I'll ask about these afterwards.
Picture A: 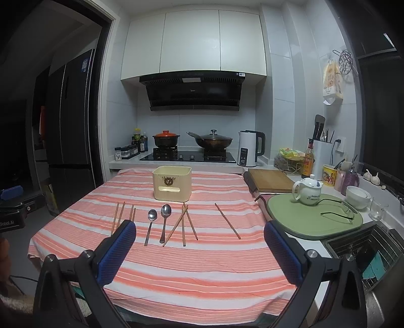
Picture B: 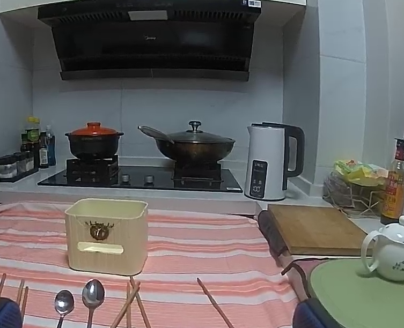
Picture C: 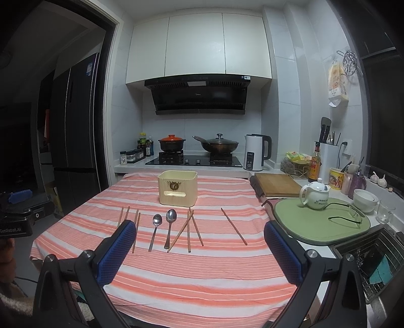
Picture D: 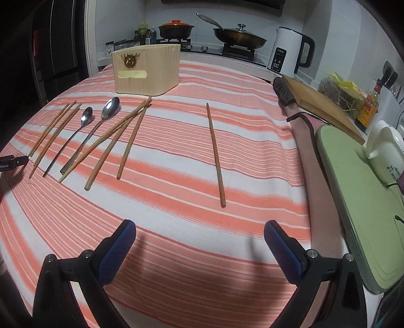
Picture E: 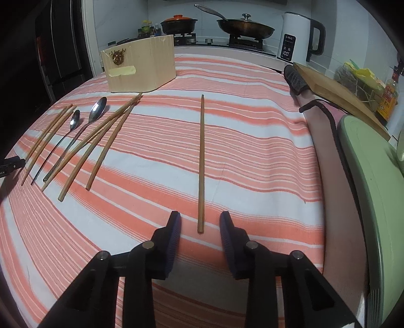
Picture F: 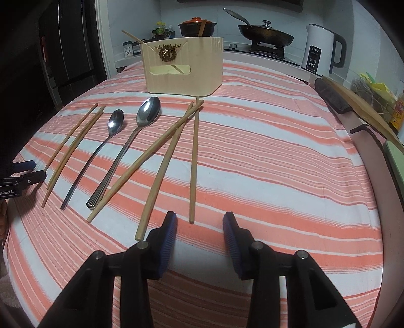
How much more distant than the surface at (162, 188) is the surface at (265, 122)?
0.069 m
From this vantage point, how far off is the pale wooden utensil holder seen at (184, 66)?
0.241 m
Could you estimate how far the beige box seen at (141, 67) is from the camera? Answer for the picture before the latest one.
0.250 m
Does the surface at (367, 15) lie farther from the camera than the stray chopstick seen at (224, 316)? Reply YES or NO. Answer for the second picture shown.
YES
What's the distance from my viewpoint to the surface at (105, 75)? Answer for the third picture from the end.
0.490 m
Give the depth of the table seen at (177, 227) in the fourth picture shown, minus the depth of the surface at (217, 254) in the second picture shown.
-0.617 m
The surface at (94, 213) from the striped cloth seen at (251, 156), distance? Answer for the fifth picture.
0.178 m
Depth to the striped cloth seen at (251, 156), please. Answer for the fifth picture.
0.166 m
